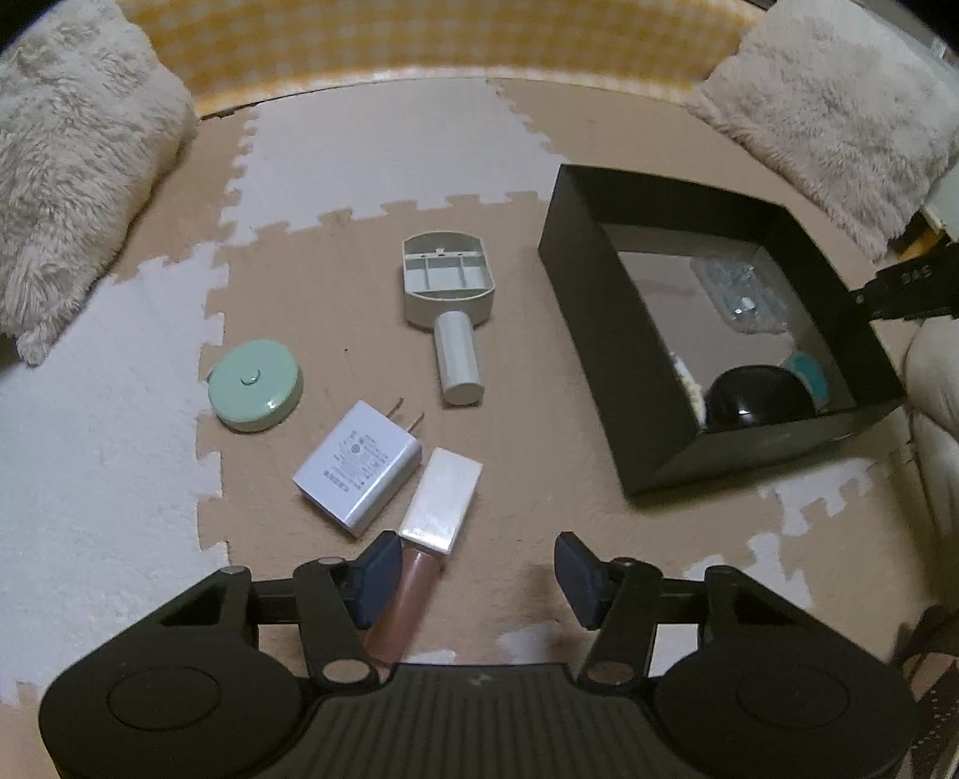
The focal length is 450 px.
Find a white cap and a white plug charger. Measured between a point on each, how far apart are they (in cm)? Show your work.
White cap: at (432, 521), depth: about 16.0 cm
White plug charger: at (359, 464), depth: about 17.4 cm
Gap in the image plane: about 3.6 cm
Depth gap = 17.4 - 16.0 = 1.4 cm
Distance = sqrt(gap in the image plane^2 + depth gap^2) = sqrt(3.6^2 + 1.4^2) = 3.9 cm
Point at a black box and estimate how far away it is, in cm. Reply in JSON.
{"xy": [606, 312], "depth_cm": 19.7}
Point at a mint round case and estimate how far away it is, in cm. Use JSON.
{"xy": [255, 383], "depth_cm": 19.6}
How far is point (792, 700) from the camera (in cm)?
4.4
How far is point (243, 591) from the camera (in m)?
0.083
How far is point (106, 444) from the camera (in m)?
0.183
